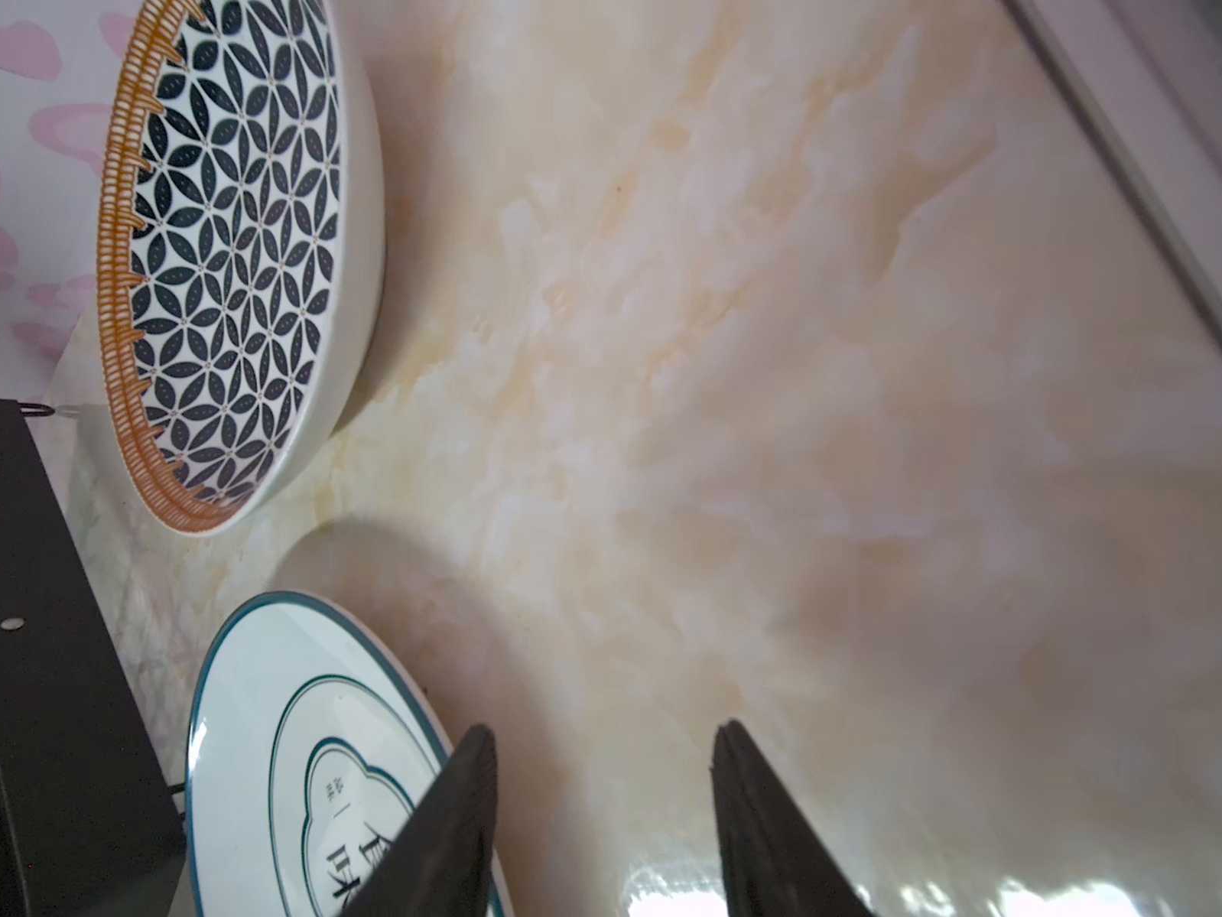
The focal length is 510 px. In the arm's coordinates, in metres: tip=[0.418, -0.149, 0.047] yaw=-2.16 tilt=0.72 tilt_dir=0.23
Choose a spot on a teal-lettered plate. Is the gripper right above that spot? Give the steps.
Teal-lettered plate: pixel (320, 747)
Where the gripper would land: (689, 677)
Error right in the image: about -0.159 m
Error up in the image: about -0.059 m
Image right, in the arm's axes = (cos(yaw), sin(yaw)) = (cos(-2.16), sin(-2.16)) = (-0.556, -0.831)
Image up, in the arm's axes = (-sin(yaw), cos(yaw)) = (0.831, -0.556)
Move = error right * image right + error up * image up = -0.159 * (-0.556, -0.831) + (-0.059) * (0.831, -0.556) = (0.039, 0.165) m
New position = tip + move = (0.418, -0.149) + (0.039, 0.165) = (0.457, 0.016) m
Distance to move = sqrt(0.039^2 + 0.165^2) = 0.170 m
Lined up (within 0.02 m)? 0.170 >= 0.02, so no
